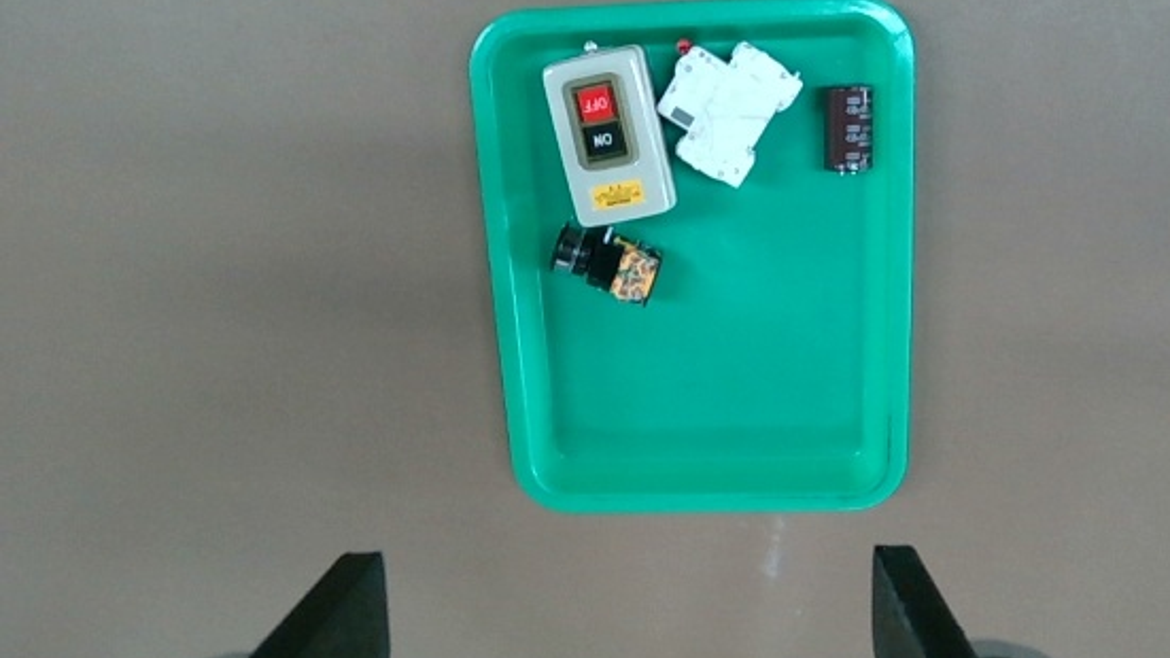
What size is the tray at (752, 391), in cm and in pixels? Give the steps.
Actual size ≈ 33.0 cm
Edge pixels: (691, 3), (691, 510)
Apparent size = 510 - 3 = 507 px
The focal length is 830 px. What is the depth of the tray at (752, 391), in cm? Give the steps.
Distance from the camera = focal length * actual size / apparent size = 830 * 33.0 / 507 = 54.0 cm
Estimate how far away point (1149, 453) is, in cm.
55.1
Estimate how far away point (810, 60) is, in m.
0.499
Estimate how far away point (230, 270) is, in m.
0.564
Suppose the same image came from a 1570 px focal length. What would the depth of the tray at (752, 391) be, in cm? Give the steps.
Distance from the camera = focal length * actual size / apparent size = 1570 * 33.0 / 507 = 102.2 cm
